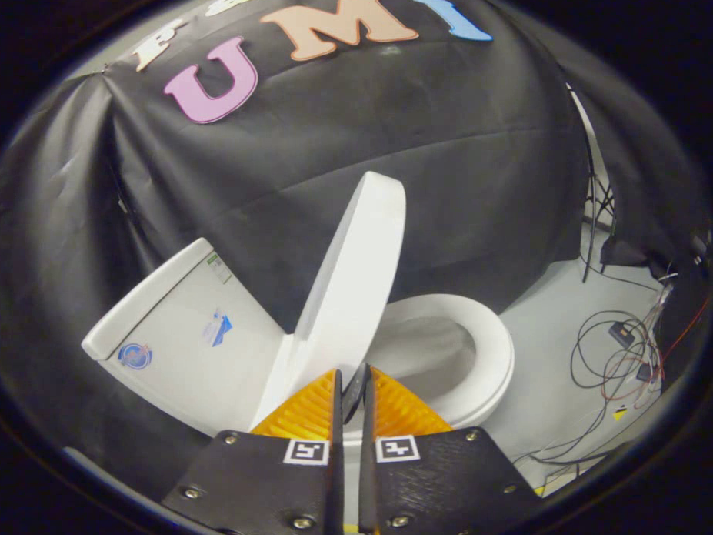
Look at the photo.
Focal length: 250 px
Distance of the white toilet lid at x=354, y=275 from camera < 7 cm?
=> No.
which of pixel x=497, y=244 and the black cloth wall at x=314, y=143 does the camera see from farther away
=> Pixel x=497, y=244.
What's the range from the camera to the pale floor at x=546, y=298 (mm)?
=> 795 mm.
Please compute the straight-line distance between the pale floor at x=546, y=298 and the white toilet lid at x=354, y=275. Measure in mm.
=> 1020 mm.
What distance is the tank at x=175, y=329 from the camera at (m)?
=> 0.313 m.
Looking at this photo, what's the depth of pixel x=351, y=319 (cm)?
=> 13.0 cm.
